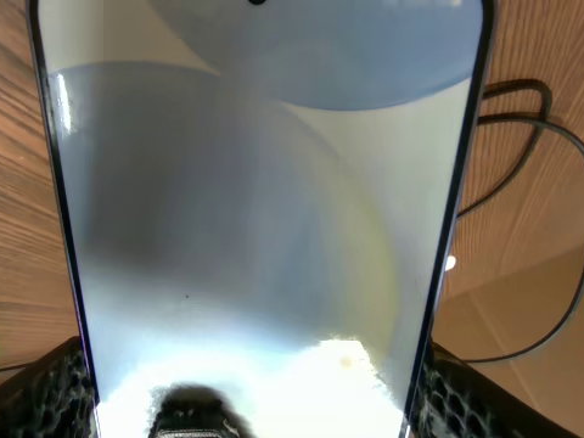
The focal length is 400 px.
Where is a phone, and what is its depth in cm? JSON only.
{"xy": [260, 122], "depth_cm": 6.8}
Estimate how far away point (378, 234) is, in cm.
7.4
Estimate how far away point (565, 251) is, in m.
0.679
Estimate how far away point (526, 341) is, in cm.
67.0
